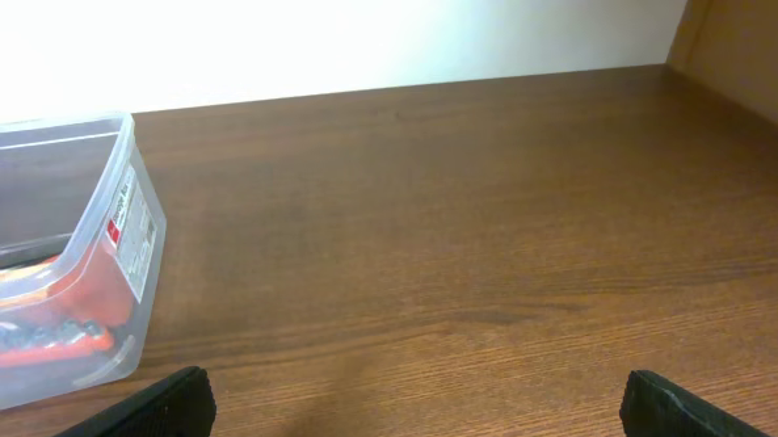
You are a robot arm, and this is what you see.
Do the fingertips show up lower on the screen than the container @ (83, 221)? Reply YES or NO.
YES
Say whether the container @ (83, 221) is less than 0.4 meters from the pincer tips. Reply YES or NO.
YES
